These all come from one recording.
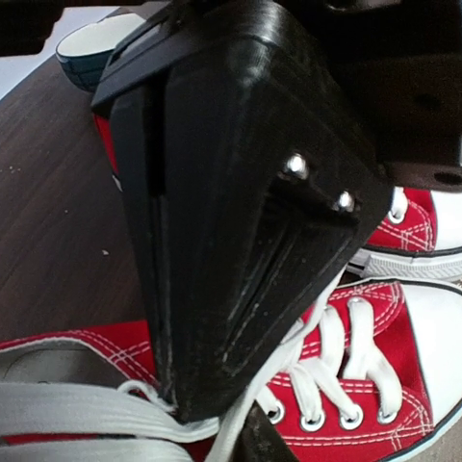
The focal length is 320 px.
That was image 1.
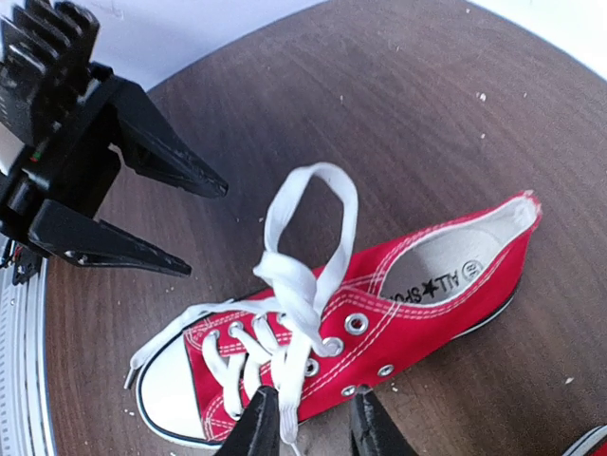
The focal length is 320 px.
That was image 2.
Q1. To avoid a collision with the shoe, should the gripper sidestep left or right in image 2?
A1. left

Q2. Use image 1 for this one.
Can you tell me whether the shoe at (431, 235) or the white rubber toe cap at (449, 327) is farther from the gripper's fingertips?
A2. the shoe

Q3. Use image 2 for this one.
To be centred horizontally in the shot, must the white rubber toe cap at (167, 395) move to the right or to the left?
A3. right

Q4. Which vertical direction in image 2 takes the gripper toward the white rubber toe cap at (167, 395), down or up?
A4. down

